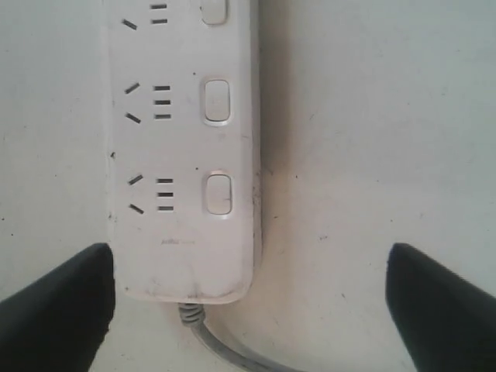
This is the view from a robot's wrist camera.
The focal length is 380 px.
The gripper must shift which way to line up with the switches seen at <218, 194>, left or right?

left

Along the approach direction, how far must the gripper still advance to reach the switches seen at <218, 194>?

about 4.9 cm

